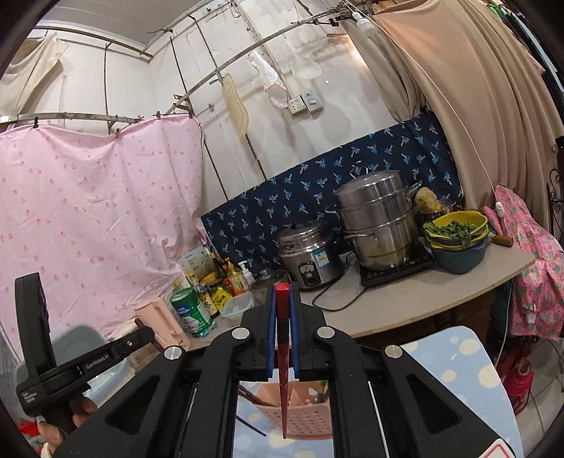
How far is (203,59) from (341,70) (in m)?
0.969

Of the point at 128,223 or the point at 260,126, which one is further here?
the point at 260,126

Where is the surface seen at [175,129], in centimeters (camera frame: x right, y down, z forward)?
(-64.2, -63.7, 107.4)

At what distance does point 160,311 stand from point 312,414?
24.95 inches

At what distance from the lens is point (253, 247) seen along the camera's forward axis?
4.194 feet

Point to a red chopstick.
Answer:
(283, 370)

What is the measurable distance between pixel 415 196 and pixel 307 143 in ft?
2.114

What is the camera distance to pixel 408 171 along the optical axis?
0.901 metres

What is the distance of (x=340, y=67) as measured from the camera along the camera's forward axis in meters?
0.927

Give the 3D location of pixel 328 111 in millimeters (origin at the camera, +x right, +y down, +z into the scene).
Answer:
(241, -676, 1028)

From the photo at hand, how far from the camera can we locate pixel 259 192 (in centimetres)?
113.5

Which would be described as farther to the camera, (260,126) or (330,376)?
(260,126)

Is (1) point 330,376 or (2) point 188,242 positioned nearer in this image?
(1) point 330,376

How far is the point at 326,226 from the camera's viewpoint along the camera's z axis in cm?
92.0

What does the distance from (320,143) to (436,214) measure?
2.277 feet

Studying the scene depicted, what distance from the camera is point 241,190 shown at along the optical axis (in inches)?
50.39

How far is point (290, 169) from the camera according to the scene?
1055 mm

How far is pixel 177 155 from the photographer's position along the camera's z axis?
1.105 m
